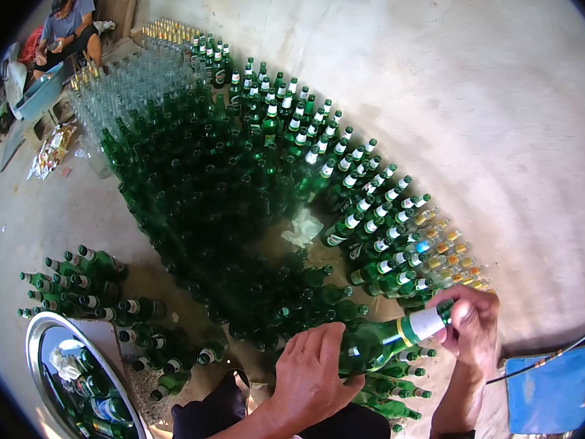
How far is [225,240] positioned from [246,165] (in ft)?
0.864

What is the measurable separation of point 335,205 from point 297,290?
35.6 cm

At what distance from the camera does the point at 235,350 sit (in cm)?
63.3

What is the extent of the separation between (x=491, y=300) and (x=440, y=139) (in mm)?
647

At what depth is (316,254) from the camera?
83.0cm

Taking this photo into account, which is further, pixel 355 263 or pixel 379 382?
pixel 355 263

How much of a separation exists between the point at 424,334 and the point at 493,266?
93.3cm

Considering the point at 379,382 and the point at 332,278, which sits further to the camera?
the point at 332,278

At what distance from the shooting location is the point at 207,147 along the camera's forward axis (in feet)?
2.409

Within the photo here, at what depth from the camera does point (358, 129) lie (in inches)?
33.35

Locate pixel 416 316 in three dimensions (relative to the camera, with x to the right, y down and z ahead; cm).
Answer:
(12.9, 10.3, 19.3)

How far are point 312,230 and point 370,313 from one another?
1.355 ft

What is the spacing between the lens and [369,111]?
2.497 feet

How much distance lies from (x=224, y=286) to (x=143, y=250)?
34.5 centimetres

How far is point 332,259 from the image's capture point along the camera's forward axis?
0.830m

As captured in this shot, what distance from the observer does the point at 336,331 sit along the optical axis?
0.236m

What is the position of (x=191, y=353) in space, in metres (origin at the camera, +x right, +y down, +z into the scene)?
(-0.303, 0.391, 0.526)

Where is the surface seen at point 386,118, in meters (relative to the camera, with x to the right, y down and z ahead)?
(0.347, -0.380, 0.726)

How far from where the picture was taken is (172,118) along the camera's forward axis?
2.510 ft

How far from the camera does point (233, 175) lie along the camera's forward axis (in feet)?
2.356
